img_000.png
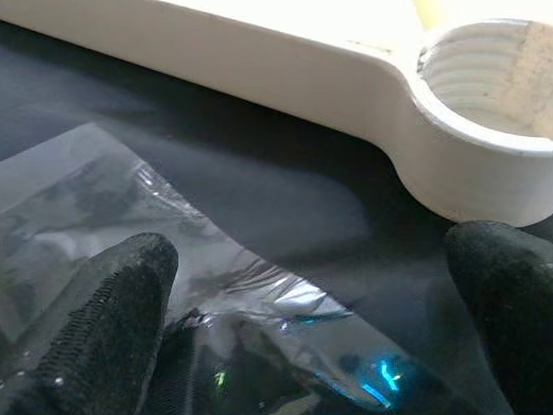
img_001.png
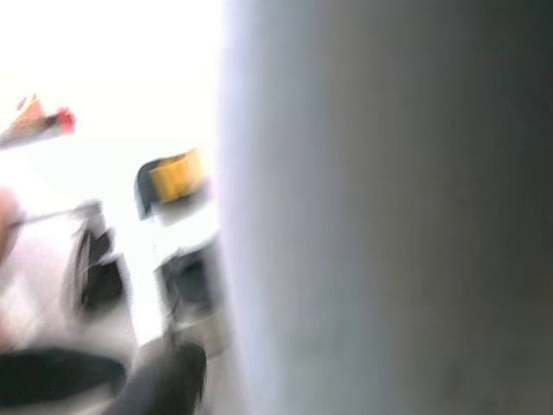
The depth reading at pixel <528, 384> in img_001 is 83 mm.
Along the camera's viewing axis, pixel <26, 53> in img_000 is 199 mm out.
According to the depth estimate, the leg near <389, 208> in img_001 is 87 mm from the camera.
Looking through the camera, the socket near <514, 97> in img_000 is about 127 mm away.
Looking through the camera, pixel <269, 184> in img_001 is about 99 mm away.
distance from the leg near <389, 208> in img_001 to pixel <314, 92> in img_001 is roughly 35 mm
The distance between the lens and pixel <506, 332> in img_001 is 82 mm.
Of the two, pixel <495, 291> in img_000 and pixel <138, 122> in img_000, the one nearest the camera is pixel <495, 291> in img_000.
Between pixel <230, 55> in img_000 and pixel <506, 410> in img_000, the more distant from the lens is pixel <230, 55> in img_000.
